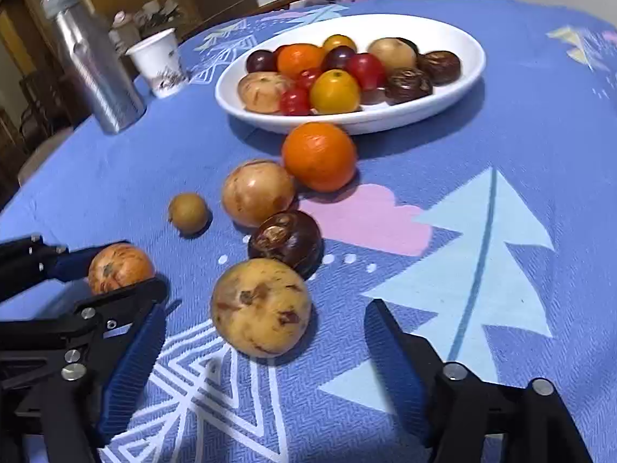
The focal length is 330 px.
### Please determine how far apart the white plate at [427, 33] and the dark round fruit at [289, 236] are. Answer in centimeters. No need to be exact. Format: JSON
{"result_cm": 29}

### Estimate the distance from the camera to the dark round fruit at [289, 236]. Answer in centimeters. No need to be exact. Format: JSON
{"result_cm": 17}

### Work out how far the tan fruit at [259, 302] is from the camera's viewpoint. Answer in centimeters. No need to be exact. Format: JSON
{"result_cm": 13}

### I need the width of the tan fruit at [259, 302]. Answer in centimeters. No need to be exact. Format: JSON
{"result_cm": 4}

